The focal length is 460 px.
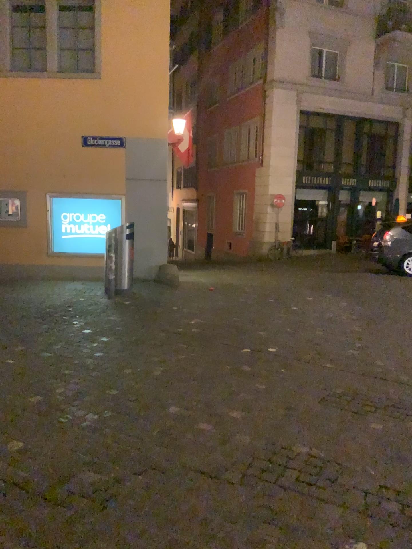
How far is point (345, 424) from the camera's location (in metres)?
3.16

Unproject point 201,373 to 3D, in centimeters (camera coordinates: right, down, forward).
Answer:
(-3, 95, 414)

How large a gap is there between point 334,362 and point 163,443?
85.1 inches

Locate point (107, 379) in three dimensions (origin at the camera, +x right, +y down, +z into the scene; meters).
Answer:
(-0.85, 0.97, 3.96)

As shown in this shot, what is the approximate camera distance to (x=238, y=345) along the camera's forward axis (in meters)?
4.97

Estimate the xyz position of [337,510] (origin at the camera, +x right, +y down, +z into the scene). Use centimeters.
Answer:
(66, 121, 227)

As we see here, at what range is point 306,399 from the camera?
3.59 meters

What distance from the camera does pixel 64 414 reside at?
329 cm

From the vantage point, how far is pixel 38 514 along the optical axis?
223 cm

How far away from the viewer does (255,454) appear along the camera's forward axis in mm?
2775

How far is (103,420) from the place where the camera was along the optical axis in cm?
321

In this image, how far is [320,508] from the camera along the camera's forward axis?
2.29m

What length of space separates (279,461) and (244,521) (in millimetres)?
572

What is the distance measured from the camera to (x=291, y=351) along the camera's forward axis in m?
4.75

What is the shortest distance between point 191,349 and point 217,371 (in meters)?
0.68

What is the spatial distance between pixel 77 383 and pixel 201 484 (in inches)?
68.8
